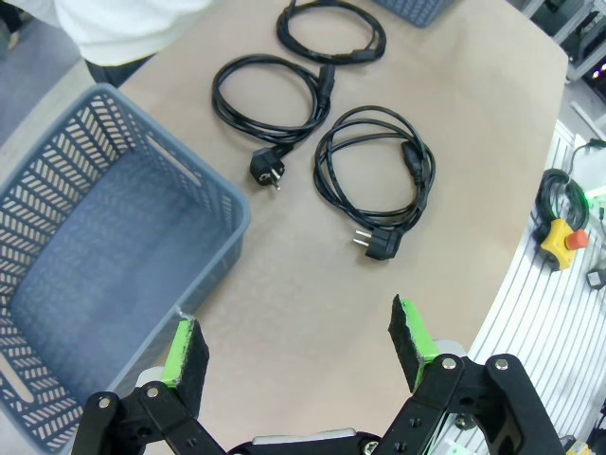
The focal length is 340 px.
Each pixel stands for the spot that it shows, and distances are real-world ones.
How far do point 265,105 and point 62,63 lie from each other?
1.68 meters

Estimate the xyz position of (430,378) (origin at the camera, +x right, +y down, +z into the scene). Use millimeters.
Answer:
(36, 42, 89)

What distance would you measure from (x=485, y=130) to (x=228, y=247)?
1.446 ft

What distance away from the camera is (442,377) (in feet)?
0.29

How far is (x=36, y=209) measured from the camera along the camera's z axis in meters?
0.30

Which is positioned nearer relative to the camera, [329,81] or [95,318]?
[95,318]

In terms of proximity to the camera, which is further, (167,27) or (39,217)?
(167,27)

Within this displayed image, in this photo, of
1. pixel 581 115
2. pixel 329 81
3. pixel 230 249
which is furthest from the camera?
pixel 581 115

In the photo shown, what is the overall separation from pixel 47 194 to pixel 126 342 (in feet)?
0.62

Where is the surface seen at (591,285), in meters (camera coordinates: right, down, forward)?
(0.662, 0.123, 0.590)

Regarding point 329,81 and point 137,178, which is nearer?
point 137,178

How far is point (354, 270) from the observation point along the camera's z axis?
395 millimetres

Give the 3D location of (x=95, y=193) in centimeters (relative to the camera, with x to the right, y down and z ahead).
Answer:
(-26.3, -4.8, 37.4)

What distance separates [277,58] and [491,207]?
37.1 cm

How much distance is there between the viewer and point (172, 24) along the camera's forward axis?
0.43 meters

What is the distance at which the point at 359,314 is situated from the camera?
1.257 ft

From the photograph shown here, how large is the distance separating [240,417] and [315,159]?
31.4cm

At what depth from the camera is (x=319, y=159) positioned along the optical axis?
41.3 centimetres

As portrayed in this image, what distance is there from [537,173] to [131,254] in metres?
0.61

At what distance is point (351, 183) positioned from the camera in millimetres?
422

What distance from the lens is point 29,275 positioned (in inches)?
13.23

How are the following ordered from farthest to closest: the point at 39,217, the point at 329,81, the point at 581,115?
1. the point at 581,115
2. the point at 329,81
3. the point at 39,217

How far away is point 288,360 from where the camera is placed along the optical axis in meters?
0.36
